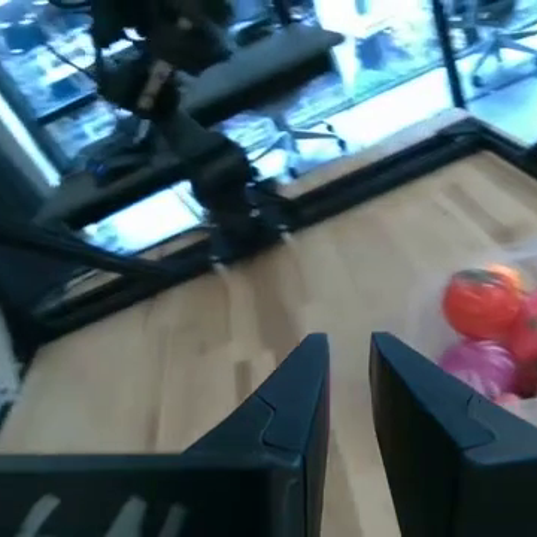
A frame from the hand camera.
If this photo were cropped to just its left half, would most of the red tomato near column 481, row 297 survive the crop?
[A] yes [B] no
[B] no
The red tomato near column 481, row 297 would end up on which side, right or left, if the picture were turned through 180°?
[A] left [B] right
[A] left
